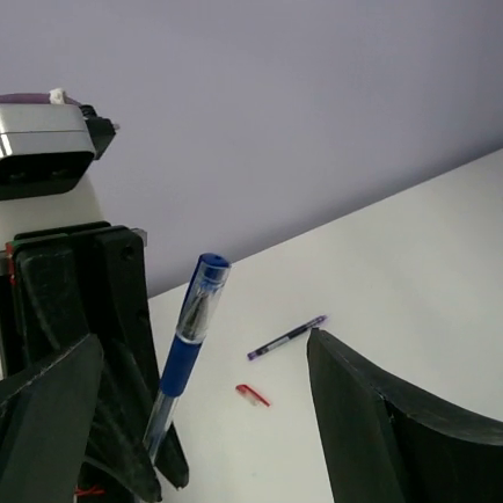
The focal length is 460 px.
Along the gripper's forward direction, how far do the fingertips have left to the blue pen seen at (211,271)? Approx. 11 mm.
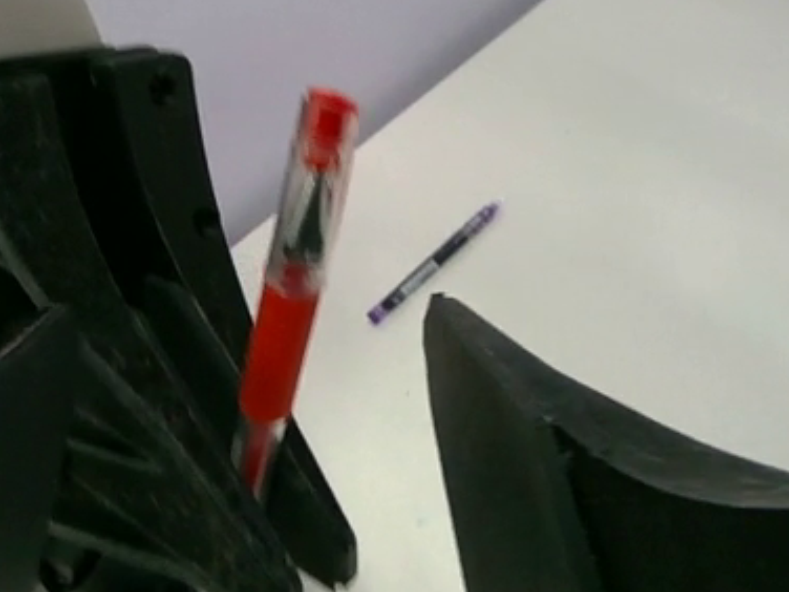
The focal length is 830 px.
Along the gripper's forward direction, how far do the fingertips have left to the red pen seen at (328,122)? Approx. 8 mm.
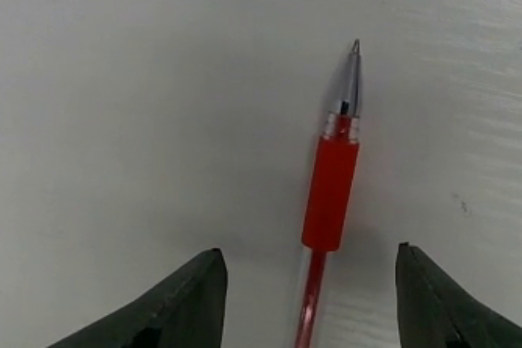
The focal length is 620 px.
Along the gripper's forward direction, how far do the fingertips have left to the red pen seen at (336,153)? Approx. 25 mm.
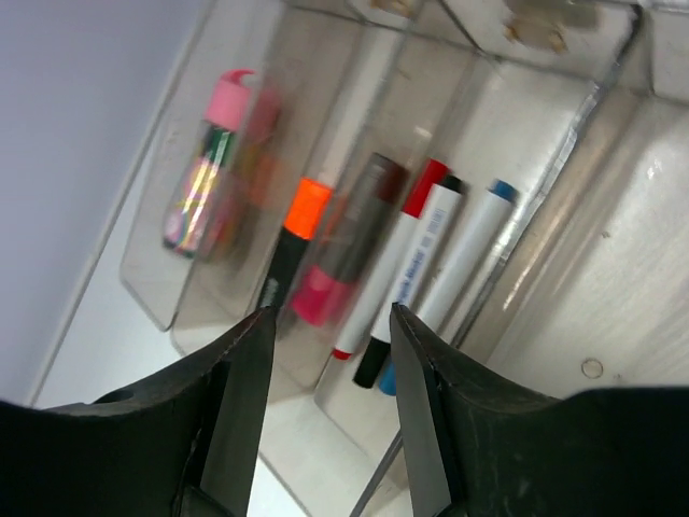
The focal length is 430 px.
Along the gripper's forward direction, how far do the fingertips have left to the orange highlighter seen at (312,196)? Approx. 113 mm.
